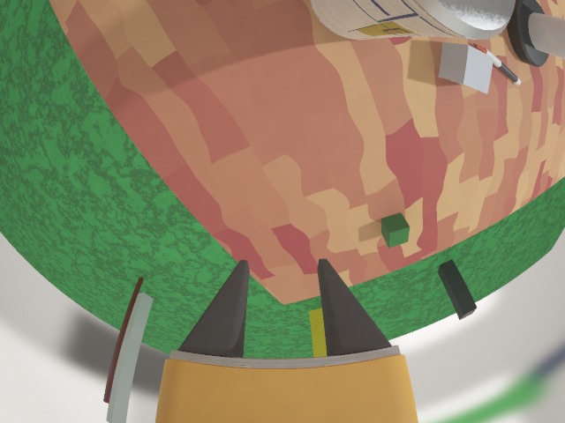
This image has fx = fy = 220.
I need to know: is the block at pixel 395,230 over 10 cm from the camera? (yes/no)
yes
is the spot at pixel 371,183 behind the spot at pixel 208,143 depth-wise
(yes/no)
yes
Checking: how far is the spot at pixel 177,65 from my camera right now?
13.7 cm
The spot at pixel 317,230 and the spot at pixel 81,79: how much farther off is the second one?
40.6 cm
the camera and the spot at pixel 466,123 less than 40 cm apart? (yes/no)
yes
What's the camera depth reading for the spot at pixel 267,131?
18.0 cm
